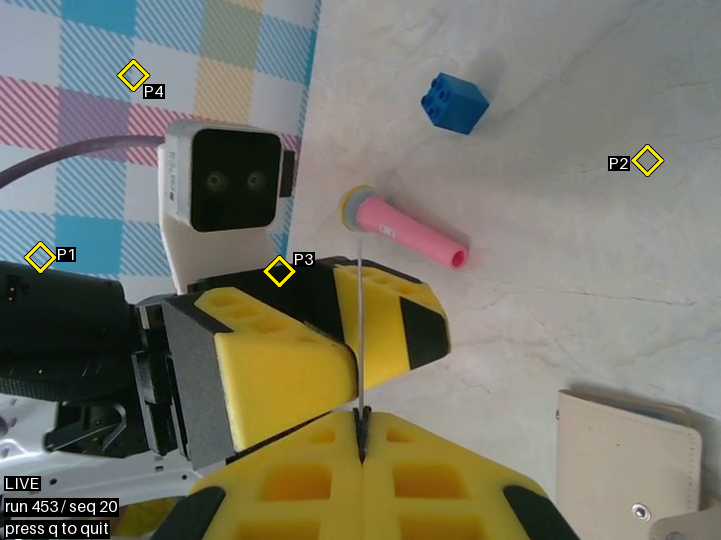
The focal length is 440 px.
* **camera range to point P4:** 24.9 inches
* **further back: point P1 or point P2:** point P1
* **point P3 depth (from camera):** 7.8 inches
